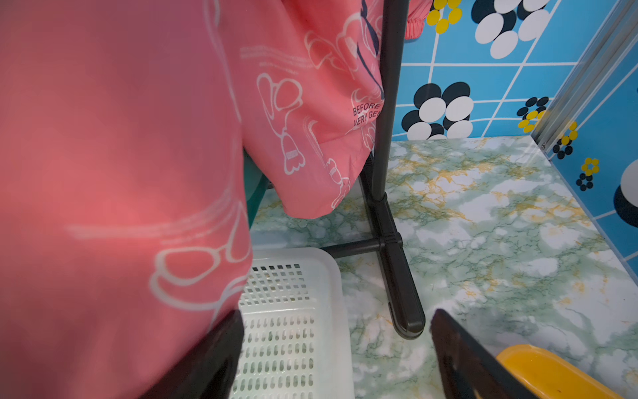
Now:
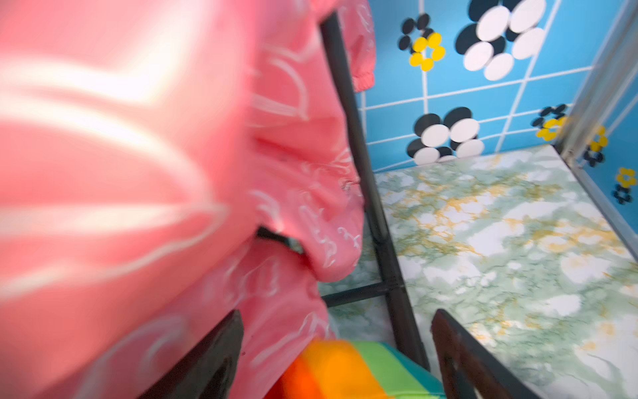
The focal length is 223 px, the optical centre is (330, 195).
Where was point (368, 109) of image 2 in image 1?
hidden
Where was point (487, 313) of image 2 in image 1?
[478, 272]
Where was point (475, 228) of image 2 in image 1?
[465, 197]
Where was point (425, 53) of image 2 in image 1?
[443, 12]
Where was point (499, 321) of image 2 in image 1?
[488, 279]
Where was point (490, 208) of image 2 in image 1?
[478, 181]
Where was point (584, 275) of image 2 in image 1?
[560, 242]
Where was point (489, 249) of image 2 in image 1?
[478, 216]
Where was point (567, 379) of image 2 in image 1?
[547, 329]
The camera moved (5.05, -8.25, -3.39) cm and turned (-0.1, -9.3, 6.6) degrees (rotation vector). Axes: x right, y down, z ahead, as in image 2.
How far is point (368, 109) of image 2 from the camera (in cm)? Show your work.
Same point in image 1: hidden, so can't triangulate
Depth ≈ 43.7 cm
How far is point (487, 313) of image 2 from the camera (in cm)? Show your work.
Same point in image 1: (478, 272)
Lens distortion: small, but non-square pixels can throw off triangulation
Depth ≈ 32.3 cm
